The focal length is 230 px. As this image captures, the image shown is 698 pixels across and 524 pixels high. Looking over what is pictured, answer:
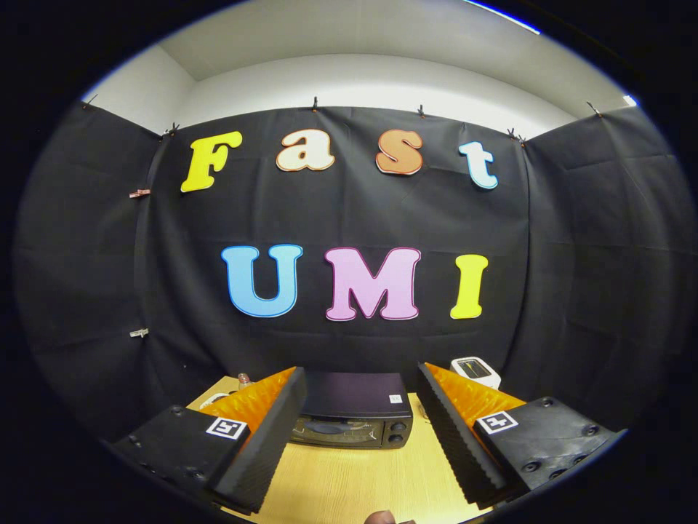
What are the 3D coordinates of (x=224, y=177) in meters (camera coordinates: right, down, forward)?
(-0.567, -0.437, 0.881)

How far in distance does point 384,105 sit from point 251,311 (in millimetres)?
1260

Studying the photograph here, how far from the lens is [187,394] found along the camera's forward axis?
83.6 centimetres

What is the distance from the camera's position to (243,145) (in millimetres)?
877

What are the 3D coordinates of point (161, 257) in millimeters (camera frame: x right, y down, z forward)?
(-907, -27, 855)

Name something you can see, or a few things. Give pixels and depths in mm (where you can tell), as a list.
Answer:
- light wooden table (355, 480)
- black toaster oven (355, 416): 476 mm

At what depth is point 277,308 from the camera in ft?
2.93

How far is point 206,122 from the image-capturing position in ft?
2.87

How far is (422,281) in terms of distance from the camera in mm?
883

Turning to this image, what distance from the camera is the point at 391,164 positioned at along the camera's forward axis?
87.5cm

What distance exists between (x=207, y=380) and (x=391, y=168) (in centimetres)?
145.8

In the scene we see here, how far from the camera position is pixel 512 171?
34.07 inches

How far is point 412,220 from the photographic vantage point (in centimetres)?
88.0

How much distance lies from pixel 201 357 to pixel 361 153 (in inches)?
51.94

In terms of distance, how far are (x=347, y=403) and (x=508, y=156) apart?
54.88 inches
